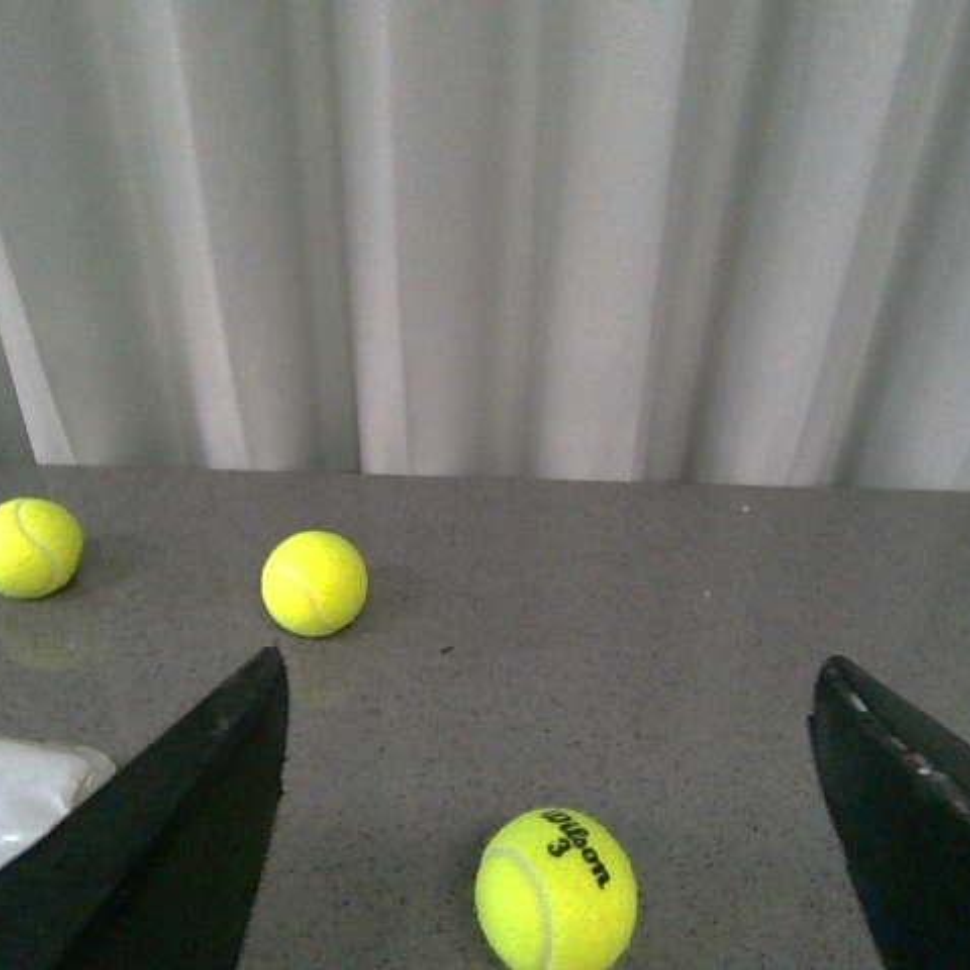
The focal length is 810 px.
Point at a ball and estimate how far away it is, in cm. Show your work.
Location: (554, 880)
Edge pixels: (475, 889), (637, 889)
Size in pixels = 637 - 475 = 162 px
Physical size ≈ 6.8 cm
Depth = focal length * physical size / size in pixels = 810 * 6.8 / 162 = 34.0 cm
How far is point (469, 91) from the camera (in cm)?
56.5
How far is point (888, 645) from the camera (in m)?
0.534
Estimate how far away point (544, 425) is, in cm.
71.1
